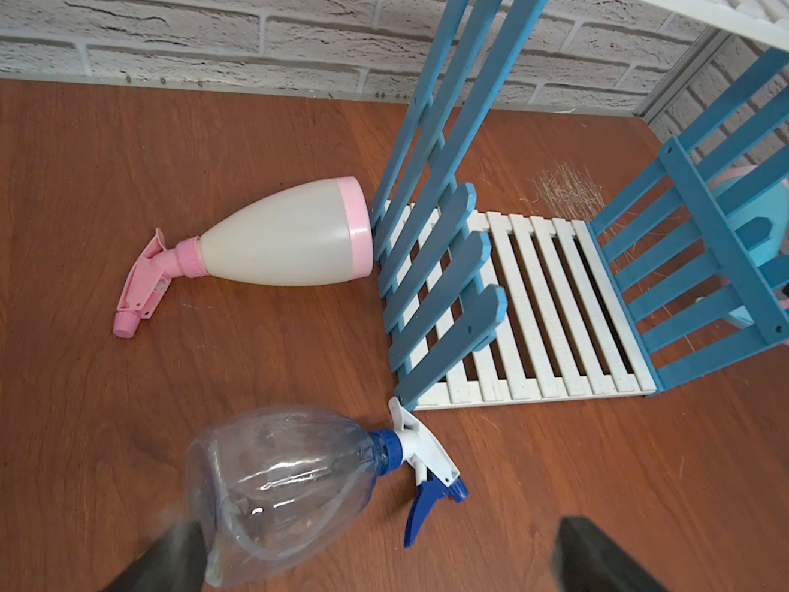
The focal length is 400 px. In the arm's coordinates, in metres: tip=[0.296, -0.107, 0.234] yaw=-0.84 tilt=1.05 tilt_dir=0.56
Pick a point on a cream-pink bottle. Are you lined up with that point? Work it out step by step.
Cream-pink bottle: pixel (299, 239)
Going straight down, the gripper lands at: (303, 558)
Error right in the picture ≈ -0.026 m
Error up in the picture ≈ 0.202 m
Picture right, in the arm's axes = (cos(yaw), sin(yaw)) = (cos(-0.84), sin(-0.84)) = (0.667, -0.745)
Picture up, in the arm's axes = (-sin(yaw), cos(yaw)) = (0.745, 0.667)
Move = error right × picture right + error up × picture up = -0.026 × (0.667, -0.745) + 0.202 × (0.745, 0.667) = (0.133, 0.154) m
Goal = tip + move = (0.296, -0.107) + (0.133, 0.154) = (0.429, 0.047) m
Length of the move = √(0.133² + 0.154²) = 0.203 m
Lined up (within 0.02 m)? 0.203 ≥ 0.02, so no
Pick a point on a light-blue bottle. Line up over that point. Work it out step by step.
Light-blue bottle: pixel (283, 469)
Going straight down, the gripper lands at: (303, 558)
Error right in the picture ≈ -0.019 m
Error up in the picture ≈ 0.041 m
Picture right, in the arm's axes = (cos(yaw), sin(yaw)) = (cos(-0.84), sin(-0.84)) = (0.667, -0.745)
Picture up, in the arm's axes = (-sin(yaw), cos(yaw)) = (0.745, 0.667)
Move = error right × picture right + error up × picture up = -0.019 × (0.667, -0.745) + 0.041 × (0.745, 0.667) = (0.018, 0.042) m
Goal = tip + move = (0.296, -0.107) + (0.018, 0.042) = (0.314, -0.065) m
Length of the move = √(0.018² + 0.042²) = 0.046 m
Already lined up (within 0.02 m)? 0.046 ≥ 0.02, so no
